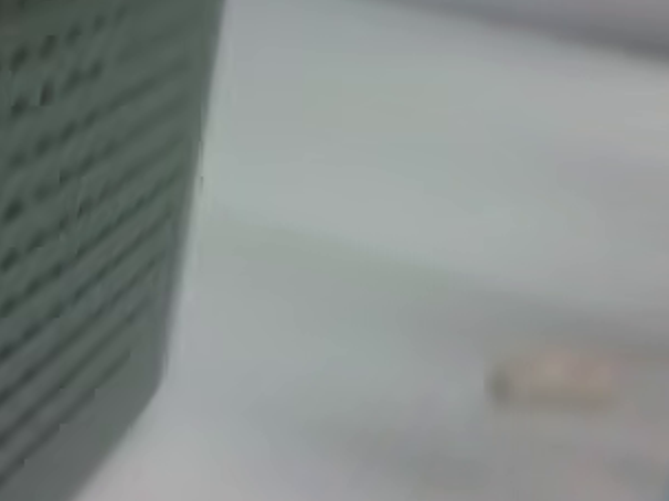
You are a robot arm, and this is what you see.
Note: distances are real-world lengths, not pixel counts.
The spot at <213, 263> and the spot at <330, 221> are 6.5 centimeters apart.
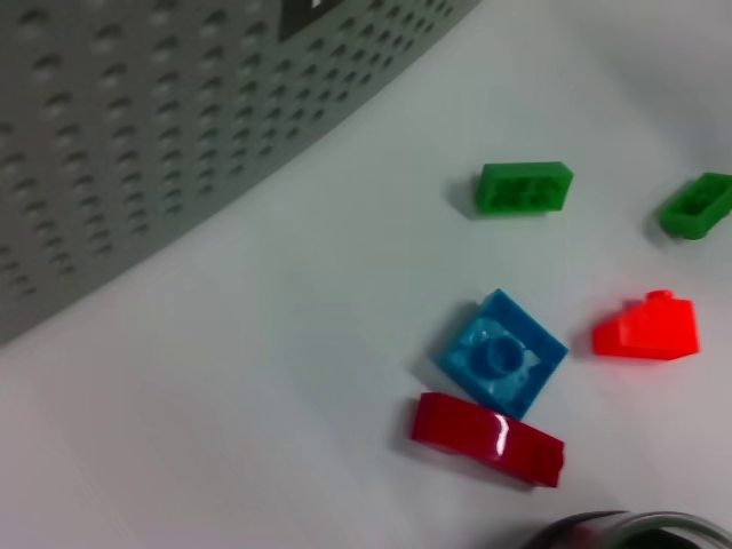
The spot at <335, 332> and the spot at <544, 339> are 7.1 centimeters apart.
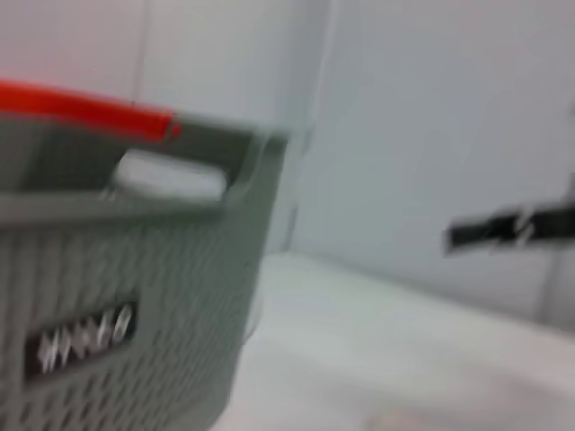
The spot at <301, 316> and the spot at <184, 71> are 30.6 centimeters apart.
